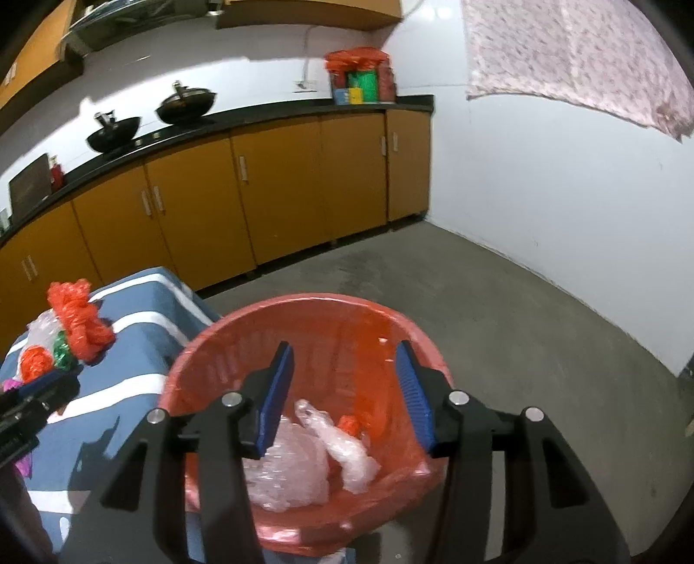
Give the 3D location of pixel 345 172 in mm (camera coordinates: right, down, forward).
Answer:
(0, -550, 1242)

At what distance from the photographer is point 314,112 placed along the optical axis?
100.1 centimetres

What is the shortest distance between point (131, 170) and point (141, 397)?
0.98 metres

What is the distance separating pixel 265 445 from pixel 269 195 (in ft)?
3.84

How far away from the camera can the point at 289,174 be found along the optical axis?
110.6 cm

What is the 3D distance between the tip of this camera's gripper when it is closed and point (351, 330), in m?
0.20

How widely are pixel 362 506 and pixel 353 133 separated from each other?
134.9 cm

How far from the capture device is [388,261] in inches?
52.34

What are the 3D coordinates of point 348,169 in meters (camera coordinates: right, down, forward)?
(0.017, -0.564, 1.245)

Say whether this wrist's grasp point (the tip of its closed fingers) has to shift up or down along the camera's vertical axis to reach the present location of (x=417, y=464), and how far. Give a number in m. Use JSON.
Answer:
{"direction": "down", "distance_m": 0.095}

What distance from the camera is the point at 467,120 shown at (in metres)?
1.14

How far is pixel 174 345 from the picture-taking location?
0.31 meters

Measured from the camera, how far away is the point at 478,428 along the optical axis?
6.3 cm

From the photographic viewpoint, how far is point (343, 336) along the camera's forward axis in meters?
0.34

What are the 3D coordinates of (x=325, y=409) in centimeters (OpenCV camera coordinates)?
(-3.2, 20.1, 39.1)

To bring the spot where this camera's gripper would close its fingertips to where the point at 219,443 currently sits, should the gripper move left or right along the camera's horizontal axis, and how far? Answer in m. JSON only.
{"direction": "left", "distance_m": 0.035}

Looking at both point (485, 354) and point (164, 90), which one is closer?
point (485, 354)

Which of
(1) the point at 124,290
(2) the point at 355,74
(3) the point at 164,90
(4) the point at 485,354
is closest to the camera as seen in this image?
(1) the point at 124,290

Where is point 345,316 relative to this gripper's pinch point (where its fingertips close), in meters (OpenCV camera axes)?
(-0.001, 0.003, 0.192)

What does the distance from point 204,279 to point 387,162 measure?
111.4cm

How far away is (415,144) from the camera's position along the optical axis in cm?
136.1

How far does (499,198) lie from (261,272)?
1.31 m

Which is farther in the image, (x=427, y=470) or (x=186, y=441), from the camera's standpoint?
(x=427, y=470)

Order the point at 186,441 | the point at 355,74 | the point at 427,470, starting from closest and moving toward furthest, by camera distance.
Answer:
1. the point at 186,441
2. the point at 427,470
3. the point at 355,74

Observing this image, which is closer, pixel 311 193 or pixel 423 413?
pixel 423 413

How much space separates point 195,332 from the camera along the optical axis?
0.41m

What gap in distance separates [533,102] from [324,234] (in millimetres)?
1282
